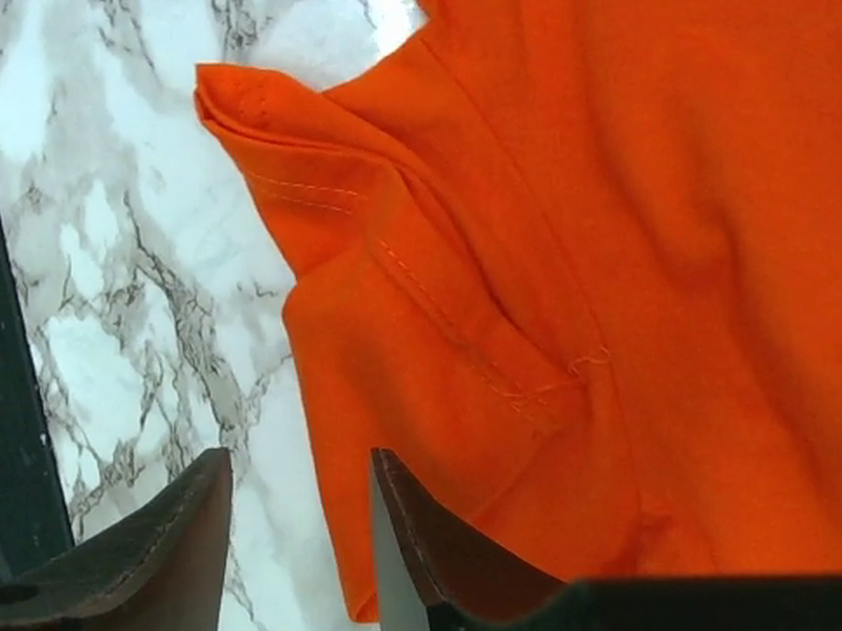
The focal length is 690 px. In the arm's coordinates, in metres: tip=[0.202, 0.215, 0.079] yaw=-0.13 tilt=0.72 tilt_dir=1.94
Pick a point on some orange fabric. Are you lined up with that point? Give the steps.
Orange fabric: pixel (574, 232)
Going straight down, the gripper lands at: (364, 411)
Error right in the picture ≈ 0.049 m
Error up in the picture ≈ 0.047 m
Picture right, in the arm's axes = (cos(yaw), sin(yaw)) = (cos(-0.13), sin(-0.13)) = (0.992, -0.130)
Picture up, in the arm's axes = (-sin(yaw), cos(yaw)) = (0.130, 0.992)
Move = error right · picture right + error up · picture up = 0.049 · (0.992, -0.130) + 0.047 · (0.130, 0.992) = (0.055, 0.040) m
Goal = tip + move = (0.202, 0.215) + (0.055, 0.040) = (0.257, 0.255) m
Distance to move = √(0.055² + 0.040²) = 0.068 m
Lined up (within 0.02 m)? 0.068 ≥ 0.02, so no
